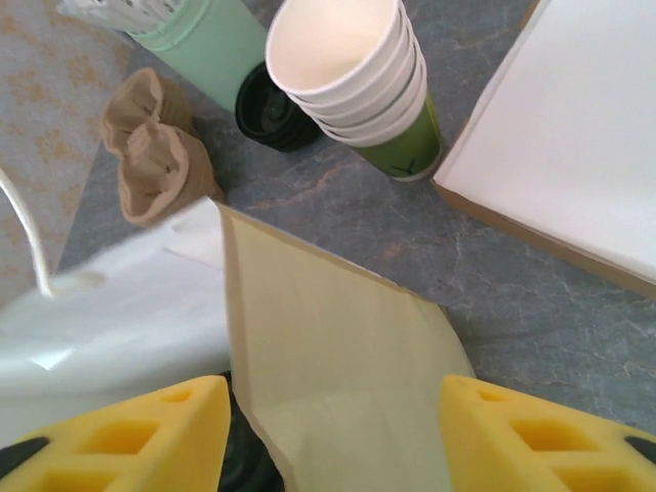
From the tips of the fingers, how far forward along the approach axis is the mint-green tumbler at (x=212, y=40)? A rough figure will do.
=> 15 inches
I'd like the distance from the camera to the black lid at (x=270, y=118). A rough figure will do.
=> 17 inches
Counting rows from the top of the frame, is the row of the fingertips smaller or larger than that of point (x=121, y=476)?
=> smaller
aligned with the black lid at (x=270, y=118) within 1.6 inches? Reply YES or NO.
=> NO
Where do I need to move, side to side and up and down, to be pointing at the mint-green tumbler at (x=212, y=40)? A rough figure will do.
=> left by 5 inches and up by 3 inches
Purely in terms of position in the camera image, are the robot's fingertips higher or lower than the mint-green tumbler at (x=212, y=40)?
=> lower
